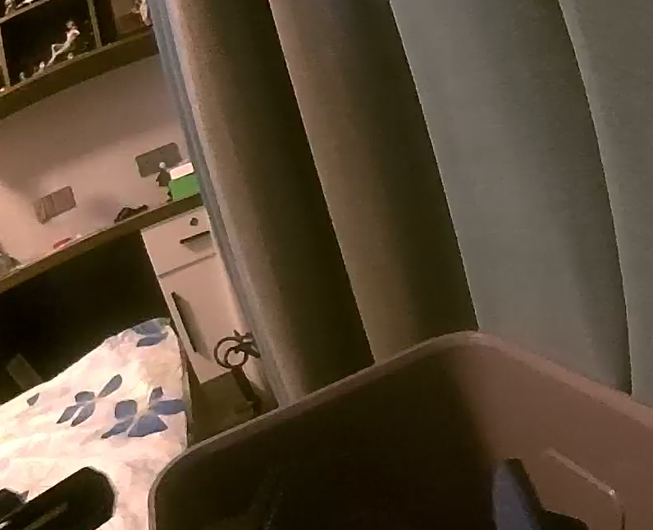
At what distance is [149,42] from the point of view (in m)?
1.688

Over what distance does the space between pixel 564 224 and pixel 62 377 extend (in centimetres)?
68.5

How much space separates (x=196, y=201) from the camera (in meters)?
1.443

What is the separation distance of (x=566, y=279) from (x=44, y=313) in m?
1.730

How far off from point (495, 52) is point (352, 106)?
0.125 meters

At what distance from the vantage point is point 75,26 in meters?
1.582

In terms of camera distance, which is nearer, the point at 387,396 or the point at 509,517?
the point at 509,517

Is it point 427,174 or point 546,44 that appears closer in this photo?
point 546,44

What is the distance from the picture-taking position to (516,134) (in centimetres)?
22.3

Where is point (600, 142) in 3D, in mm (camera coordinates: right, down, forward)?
(106, -53, 177)

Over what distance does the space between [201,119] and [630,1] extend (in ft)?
0.990

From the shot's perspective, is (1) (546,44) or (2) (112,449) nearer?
(1) (546,44)

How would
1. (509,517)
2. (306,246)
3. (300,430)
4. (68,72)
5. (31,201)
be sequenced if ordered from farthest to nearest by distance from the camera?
(31,201) → (68,72) → (306,246) → (300,430) → (509,517)

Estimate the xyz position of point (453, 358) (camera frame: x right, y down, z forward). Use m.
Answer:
(0.083, 0.060, 0.320)

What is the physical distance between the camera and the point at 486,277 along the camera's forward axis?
0.987 ft

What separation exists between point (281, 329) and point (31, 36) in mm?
1835

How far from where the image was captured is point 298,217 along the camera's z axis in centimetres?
37.3

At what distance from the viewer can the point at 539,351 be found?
0.271 metres

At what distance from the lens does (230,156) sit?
360mm

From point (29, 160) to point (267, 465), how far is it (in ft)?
6.441

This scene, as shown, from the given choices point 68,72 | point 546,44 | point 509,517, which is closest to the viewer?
point 509,517

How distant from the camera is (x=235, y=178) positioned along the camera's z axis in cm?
36.5

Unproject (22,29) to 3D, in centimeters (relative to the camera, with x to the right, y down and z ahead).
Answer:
(-114.5, -92.7, 150.1)
